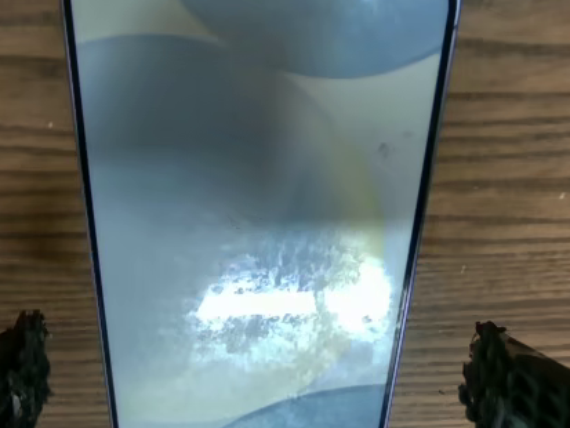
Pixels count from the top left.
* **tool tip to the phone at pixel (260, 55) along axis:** 2.1 centimetres
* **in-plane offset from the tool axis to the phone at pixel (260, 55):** Right by 0.0 centimetres / up by 5.7 centimetres
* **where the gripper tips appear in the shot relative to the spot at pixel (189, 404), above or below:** Above
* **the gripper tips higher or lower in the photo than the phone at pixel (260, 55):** Lower
